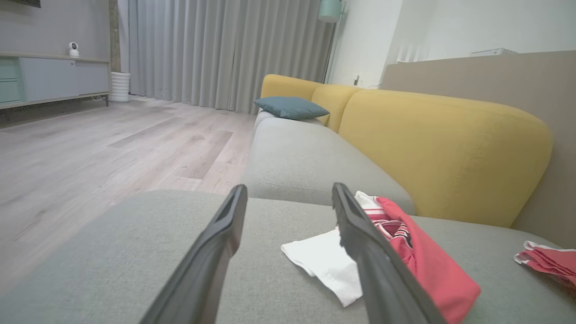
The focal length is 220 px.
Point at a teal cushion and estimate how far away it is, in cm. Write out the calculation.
Pixel: (294, 108)
Edges: (254, 103), (329, 112)
Size in pixels = sqrt((329 - 254)**2 + (112 - 103)**2) = 76 px
Actual size ~ 64.5 cm
Distance from the camera = focal length * actual size / size in pixels = 220 * 64.5 / 76 = 186.7 cm
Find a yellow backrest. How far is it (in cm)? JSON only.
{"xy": [462, 149], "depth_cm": 63.0}
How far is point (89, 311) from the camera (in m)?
0.21
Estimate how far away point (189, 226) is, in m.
0.35
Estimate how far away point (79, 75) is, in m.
1.96
